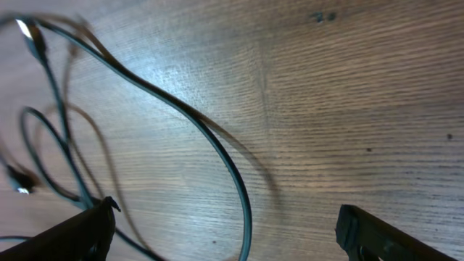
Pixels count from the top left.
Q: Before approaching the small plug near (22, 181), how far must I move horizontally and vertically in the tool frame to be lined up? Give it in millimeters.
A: left 264 millimeters, down 110 millimeters
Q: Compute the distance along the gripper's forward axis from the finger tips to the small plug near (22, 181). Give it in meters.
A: 0.167 meters
